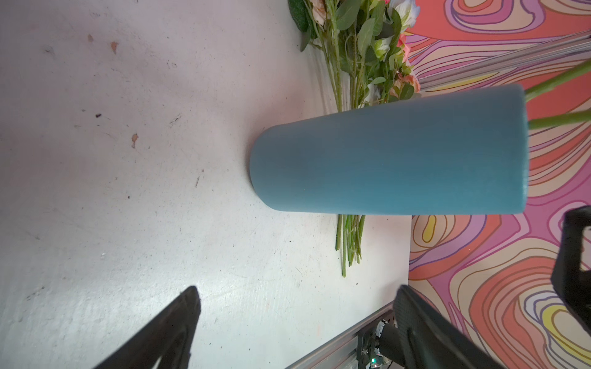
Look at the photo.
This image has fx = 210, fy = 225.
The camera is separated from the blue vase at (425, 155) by 12 cm.
